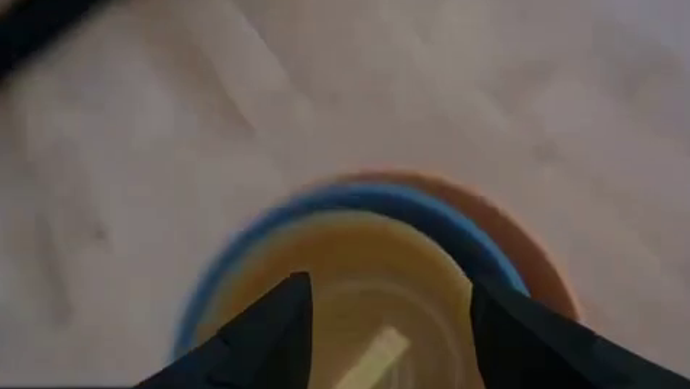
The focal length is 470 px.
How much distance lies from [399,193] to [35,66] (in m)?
0.430

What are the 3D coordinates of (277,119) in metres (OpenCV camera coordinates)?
(-0.047, -0.052, 0.330)

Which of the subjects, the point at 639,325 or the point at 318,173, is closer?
the point at 639,325

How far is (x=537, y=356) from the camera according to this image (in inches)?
2.83

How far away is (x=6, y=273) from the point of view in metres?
0.355

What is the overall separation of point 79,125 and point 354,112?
0.246 metres

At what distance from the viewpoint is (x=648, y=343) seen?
211mm

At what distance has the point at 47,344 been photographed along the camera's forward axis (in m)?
0.315

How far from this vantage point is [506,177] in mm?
263

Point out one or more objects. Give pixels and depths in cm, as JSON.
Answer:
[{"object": "orange bowl", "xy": [542, 267], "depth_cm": 16.8}]

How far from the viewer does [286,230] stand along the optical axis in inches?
8.00

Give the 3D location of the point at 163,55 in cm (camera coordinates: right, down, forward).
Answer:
(-15.3, -11.6, 39.7)

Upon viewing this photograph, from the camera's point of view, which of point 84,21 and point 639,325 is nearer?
point 639,325

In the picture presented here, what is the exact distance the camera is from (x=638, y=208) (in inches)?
9.28

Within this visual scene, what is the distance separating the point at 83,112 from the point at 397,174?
319mm

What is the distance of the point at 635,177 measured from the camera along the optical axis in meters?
0.242

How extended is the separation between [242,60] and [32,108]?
0.714ft

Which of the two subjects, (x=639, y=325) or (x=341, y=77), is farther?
(x=341, y=77)
